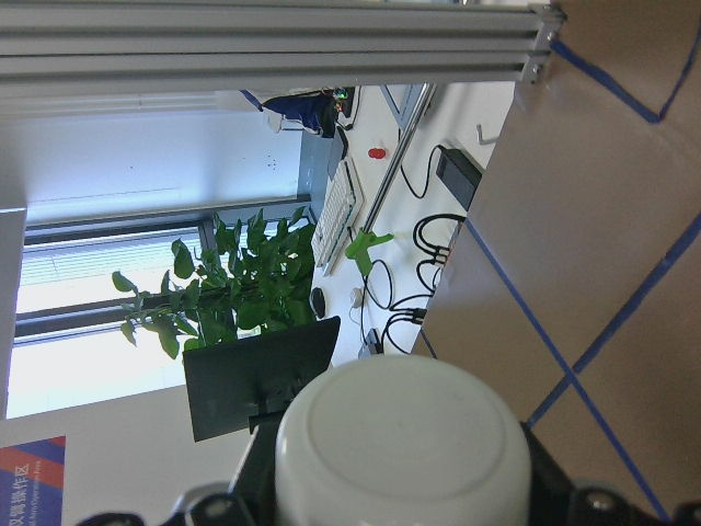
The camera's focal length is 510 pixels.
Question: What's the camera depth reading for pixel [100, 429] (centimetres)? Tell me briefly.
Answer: Pixel [100, 429] sits 238.5 cm from the camera.

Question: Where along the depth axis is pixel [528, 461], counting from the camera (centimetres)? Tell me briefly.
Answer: Looking through the camera, pixel [528, 461] is about 11.6 cm away.

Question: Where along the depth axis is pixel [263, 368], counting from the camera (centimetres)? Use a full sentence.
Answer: From where the picture was taken, pixel [263, 368] is about 106.4 cm away.

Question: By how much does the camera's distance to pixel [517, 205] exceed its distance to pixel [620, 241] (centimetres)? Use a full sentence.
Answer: Pixel [517, 205] sits deeper in the scene than pixel [620, 241], by 12.1 cm.

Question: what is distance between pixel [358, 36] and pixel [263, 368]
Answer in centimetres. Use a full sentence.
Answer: Measured in 3D, the distance from pixel [358, 36] to pixel [263, 368] is 79.4 cm.

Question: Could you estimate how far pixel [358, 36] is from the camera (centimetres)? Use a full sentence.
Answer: From the look of it, pixel [358, 36] is 40.6 cm from the camera.

